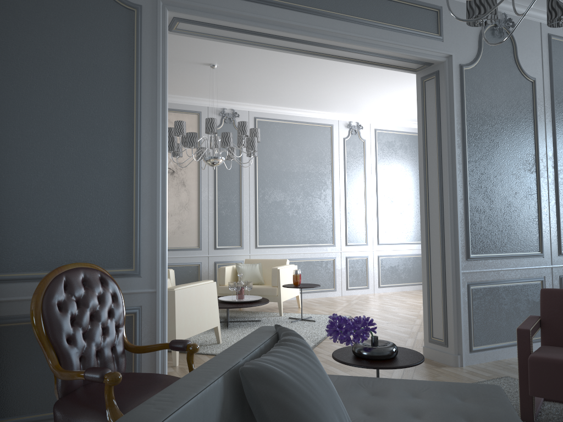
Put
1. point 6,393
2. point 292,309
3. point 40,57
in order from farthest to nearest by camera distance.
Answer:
1. point 292,309
2. point 40,57
3. point 6,393

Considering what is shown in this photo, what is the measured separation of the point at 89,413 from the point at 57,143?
50.5 inches

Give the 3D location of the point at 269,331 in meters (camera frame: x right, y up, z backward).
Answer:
(-0.04, -0.37, -1.38)

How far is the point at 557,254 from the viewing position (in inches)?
155

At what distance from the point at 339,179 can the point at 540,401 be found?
4.99m

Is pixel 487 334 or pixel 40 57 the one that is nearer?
pixel 40 57

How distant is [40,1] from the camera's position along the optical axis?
2.40m

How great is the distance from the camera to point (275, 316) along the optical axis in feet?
18.1

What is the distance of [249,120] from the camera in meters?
6.81

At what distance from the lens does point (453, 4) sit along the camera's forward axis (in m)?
3.61

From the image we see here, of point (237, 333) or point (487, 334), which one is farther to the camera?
point (237, 333)

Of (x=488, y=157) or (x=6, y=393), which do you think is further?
(x=488, y=157)

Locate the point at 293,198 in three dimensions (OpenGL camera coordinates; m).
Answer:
(0.18, 0.06, -7.03)

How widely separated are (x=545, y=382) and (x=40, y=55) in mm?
2858

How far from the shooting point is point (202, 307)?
3945 millimetres

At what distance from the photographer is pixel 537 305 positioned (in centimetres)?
379

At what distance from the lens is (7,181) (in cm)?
229

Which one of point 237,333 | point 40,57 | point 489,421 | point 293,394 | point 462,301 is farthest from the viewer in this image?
point 237,333

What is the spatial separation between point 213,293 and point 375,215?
408cm

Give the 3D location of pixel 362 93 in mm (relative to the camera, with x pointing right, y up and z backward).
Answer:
(1045, 1412, -6323)

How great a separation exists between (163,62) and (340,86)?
3.67 m

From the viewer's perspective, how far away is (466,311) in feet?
11.4

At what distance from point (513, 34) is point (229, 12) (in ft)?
7.85
